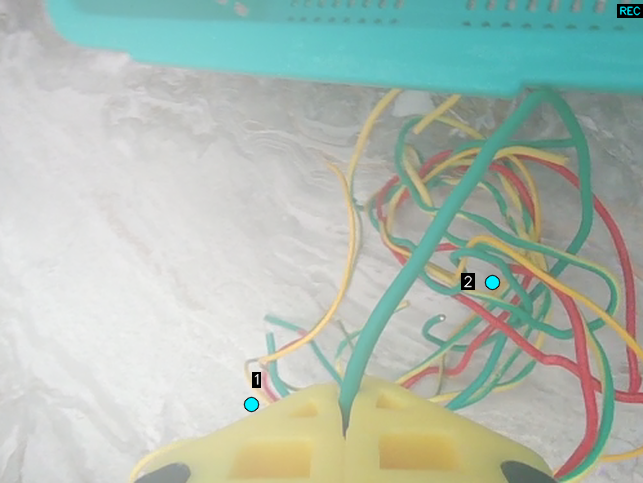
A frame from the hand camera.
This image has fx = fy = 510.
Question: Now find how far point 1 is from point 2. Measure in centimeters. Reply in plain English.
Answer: That's roughly 14 cm.

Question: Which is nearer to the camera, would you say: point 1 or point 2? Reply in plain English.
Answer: Point 2, it seems.

